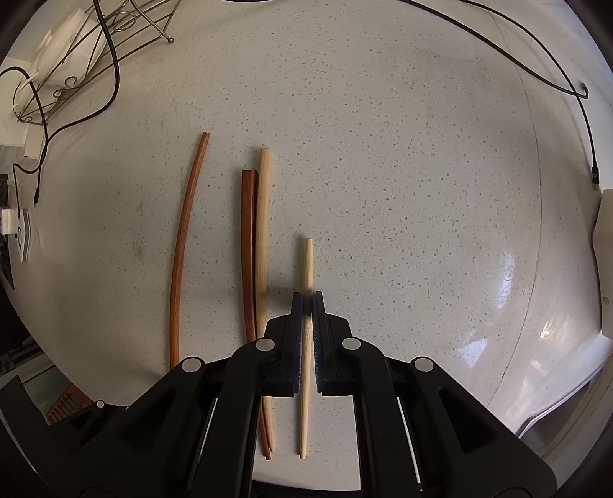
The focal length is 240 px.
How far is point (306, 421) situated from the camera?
0.472ft

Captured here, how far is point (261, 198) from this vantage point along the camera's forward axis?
122 millimetres

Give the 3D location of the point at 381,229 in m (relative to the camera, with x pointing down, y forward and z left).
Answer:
(-0.007, 0.123, -0.042)

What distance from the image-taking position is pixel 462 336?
12.3 cm

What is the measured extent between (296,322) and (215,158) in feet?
0.347

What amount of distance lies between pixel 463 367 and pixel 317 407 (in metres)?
0.112

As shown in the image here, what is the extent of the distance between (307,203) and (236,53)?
0.122 meters

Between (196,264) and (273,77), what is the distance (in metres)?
0.129

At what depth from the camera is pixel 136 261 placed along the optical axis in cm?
14.7

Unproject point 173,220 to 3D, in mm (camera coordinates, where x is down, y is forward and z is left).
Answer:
(-15, 138, 87)

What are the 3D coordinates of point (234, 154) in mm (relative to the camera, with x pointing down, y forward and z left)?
(-52, 129, 41)

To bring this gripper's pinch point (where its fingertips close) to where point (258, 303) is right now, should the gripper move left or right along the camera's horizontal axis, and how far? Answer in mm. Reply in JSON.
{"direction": "left", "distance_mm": 28}

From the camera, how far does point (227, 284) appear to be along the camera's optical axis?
5.44 inches

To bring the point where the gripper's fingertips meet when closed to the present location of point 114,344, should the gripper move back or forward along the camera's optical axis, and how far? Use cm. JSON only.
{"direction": "forward", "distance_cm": 3.6}

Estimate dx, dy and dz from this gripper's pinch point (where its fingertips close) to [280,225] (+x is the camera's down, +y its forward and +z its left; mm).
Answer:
(-46, 1, 15)

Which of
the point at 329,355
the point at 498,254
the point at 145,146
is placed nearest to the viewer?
the point at 329,355

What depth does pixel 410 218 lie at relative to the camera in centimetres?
12.0

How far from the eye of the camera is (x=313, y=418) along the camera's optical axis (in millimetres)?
143

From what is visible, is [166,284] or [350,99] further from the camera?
[166,284]

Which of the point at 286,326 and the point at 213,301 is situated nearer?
the point at 286,326

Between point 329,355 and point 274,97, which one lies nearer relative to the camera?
point 329,355

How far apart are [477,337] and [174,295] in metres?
0.215

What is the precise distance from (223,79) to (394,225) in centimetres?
14.5

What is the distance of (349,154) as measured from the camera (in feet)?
0.397

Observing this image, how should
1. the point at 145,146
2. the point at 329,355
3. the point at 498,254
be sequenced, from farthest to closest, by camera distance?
1. the point at 145,146
2. the point at 498,254
3. the point at 329,355

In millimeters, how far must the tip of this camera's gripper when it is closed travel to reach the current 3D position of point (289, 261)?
28

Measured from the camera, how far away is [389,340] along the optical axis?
129 millimetres
